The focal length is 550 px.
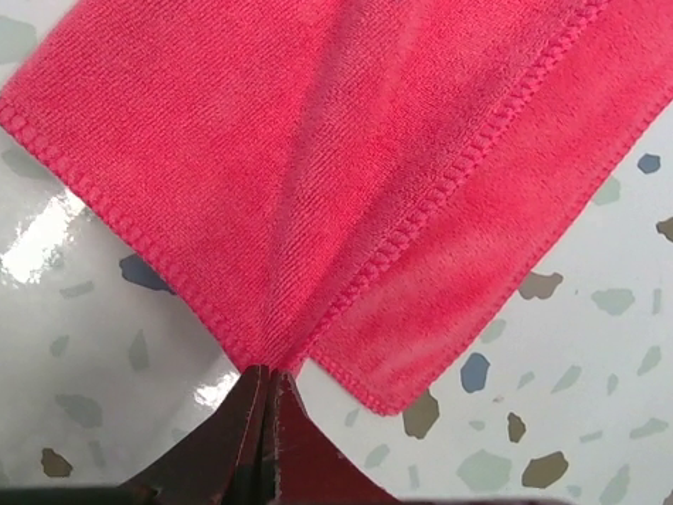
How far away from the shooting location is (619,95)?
0.206 m

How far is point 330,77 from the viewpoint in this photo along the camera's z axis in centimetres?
17.0

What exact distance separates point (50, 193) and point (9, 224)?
0.051 ft

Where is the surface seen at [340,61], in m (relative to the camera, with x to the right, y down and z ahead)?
(0.001, -0.057, 0.170)

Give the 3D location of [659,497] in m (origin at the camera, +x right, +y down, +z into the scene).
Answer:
(0.143, 0.109, 0.247)

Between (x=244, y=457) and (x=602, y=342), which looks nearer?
(x=244, y=457)

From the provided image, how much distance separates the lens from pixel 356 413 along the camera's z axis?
0.201 m

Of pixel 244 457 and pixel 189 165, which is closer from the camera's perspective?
pixel 244 457

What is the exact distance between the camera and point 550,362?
22.0 centimetres

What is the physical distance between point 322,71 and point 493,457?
0.160 meters

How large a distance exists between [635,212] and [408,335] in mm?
102

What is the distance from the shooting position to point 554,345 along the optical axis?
21.9cm

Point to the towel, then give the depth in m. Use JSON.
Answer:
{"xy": [362, 128], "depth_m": 0.169}

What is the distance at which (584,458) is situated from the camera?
23.2 cm

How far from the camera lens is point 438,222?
19.5cm

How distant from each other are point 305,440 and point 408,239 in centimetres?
9.2

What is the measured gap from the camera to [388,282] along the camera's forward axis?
19.1 centimetres

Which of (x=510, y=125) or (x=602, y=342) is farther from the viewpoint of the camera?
(x=602, y=342)
